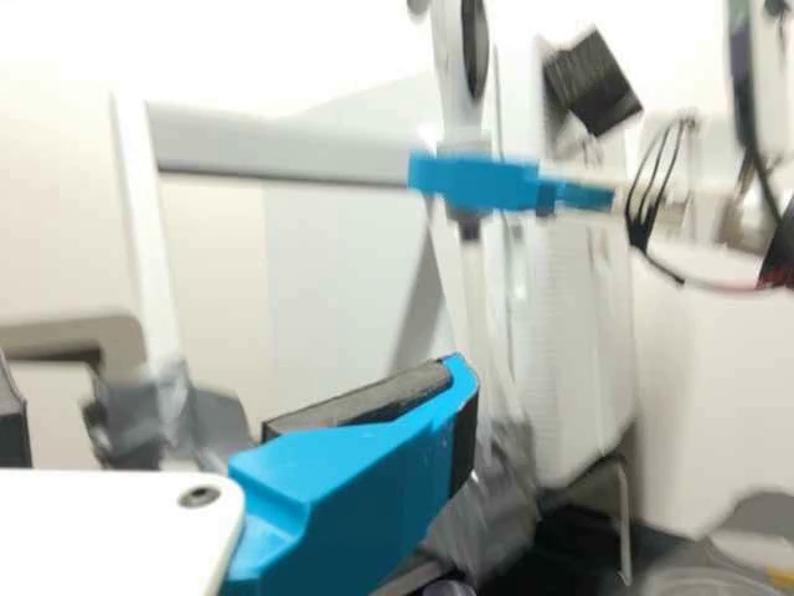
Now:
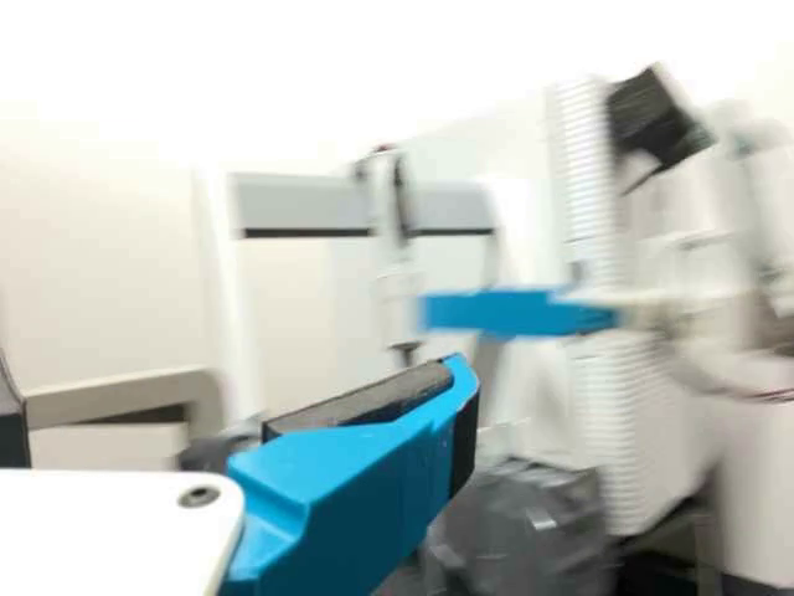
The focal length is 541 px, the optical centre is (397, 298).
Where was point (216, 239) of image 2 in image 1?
[131, 173]
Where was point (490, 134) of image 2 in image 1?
[430, 88]
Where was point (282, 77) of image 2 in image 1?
[214, 23]
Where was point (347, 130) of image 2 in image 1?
[285, 86]
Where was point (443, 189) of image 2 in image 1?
[381, 139]
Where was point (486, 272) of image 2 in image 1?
[424, 229]
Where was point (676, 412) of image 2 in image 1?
[600, 370]
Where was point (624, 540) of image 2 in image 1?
[545, 495]
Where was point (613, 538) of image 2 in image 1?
[536, 492]
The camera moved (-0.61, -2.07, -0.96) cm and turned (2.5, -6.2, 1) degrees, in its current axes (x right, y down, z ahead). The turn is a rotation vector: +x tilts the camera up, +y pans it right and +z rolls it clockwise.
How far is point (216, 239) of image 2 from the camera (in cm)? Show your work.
Same point in image 1: (131, 173)
Lens distortion: small
With the camera's turn undone = (131, 173) rotated by (-2.5, 6.2, -1) degrees = (200, 207)
Parallax in y = 207 − 239 = -32 px
Pixels from centre = 207 − 298 = -91 px
Depth = (focal length × move down − pixels from centre × move ahead) / parallax = (541 × (-2.07) − (-91) × (-0.96)) / (-32) = (-1119.87 − 87.36) / (-32) = -1207.23 / (-32) = 37.7 cm
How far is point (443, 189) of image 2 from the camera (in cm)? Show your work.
Same point in image 1: (381, 139)
Lens distortion: small
With the camera's turn undone = (381, 139) rotated by (-2.5, 6.2, -1) degrees = (437, 164)
Parallax in y = 164 − 189 = -25 px
Pixels from centre = 164 − 298 = -134 px
Depth = (focal length × move down − pixels from centre × move ahead) / parallax = (541 × (-2.07) − (-134) × (-0.96)) / (-25) = (-1119.87 − 128.64) / (-25) = -1248.51 / (-25) = 49.9 cm
